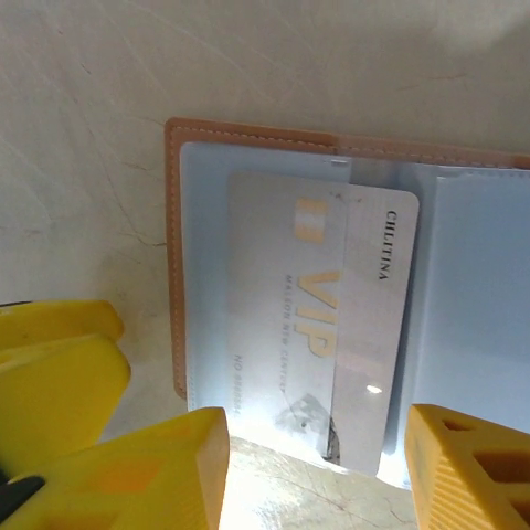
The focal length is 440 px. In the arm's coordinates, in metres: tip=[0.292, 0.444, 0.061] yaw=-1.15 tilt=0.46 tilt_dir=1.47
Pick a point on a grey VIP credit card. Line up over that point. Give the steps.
Grey VIP credit card: pixel (319, 320)
Spot straight below the gripper: (359, 366)
Gap right in the picture ≈ -0.011 m
Gap up in the picture ≈ 0.013 m
Picture right, in the arm's axes = (cos(yaw), sin(yaw)) = (cos(-1.15), sin(-1.15)) = (0.408, -0.913)
Picture up, in the arm's axes = (-sin(yaw), cos(yaw)) = (0.913, 0.408)
Move = gap right × picture right + gap up × picture up = -0.011 × (0.408, -0.913) + 0.013 × (0.913, 0.408) = (0.007, 0.015) m
Goal = tip + move = (0.292, 0.444) + (0.007, 0.015) = (0.299, 0.459) m
Distance to move = √(0.007² + 0.015²) = 0.017 m
Lined up already (within 0.02 m)? 0.017 < 0.02, so yes
